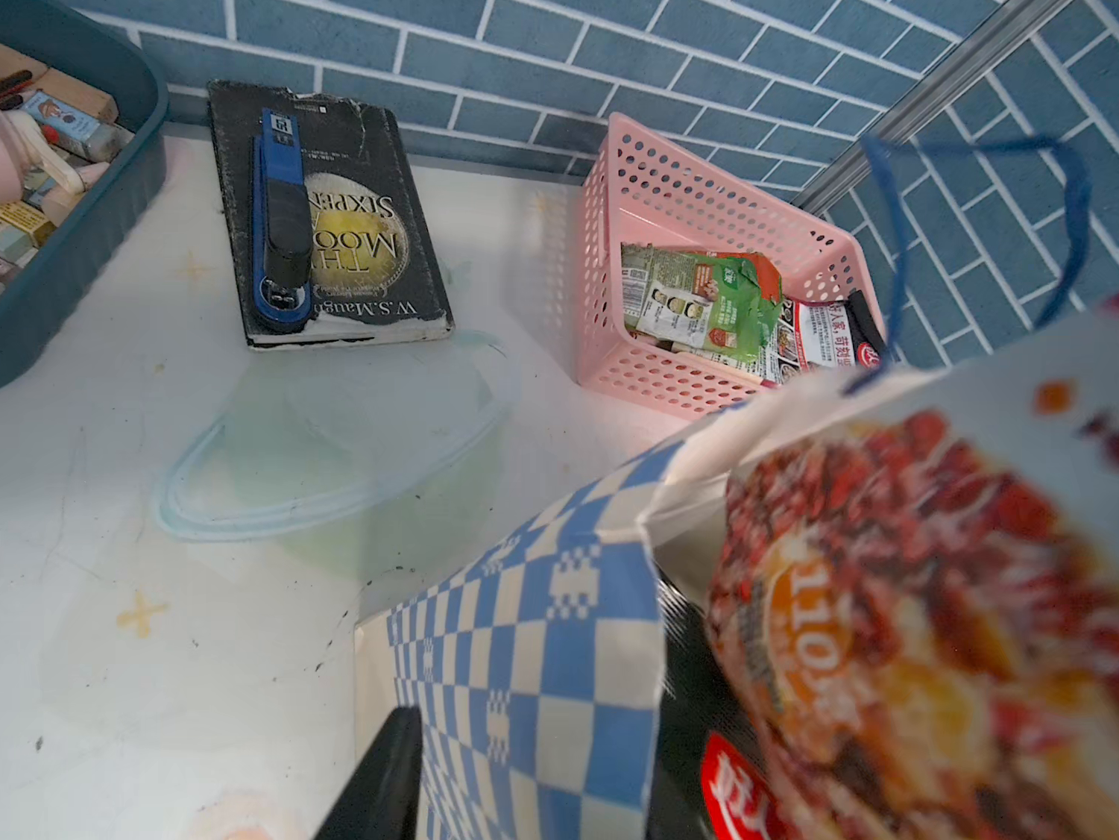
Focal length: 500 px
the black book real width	14.7 centimeters
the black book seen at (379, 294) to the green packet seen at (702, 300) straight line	30.6 centimeters
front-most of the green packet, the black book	The black book
